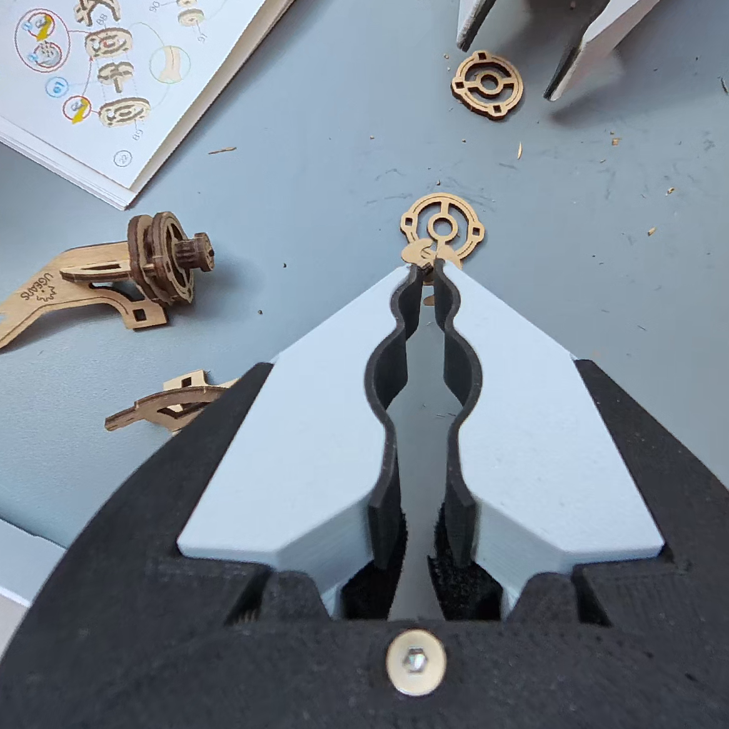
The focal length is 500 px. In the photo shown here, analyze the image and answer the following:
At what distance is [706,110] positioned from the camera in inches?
7.67

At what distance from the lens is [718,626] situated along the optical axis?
5.5cm

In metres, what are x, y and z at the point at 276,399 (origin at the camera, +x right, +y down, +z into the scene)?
(-0.014, 0.005, 0.092)

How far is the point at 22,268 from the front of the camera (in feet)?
0.61

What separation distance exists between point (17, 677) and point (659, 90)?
26.5cm

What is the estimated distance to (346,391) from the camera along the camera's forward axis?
9.1 centimetres

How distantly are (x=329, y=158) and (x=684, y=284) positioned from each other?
150 millimetres

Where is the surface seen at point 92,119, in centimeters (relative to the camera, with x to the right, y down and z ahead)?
(-9.7, -9.2, 18.9)

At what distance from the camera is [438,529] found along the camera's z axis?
0.17m

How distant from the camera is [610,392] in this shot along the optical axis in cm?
8.4

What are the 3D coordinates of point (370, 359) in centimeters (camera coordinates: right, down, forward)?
(0.2, -0.2, 9.7)

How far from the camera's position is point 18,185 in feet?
0.62

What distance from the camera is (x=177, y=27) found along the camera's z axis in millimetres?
187

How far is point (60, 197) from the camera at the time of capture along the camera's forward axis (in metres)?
0.19
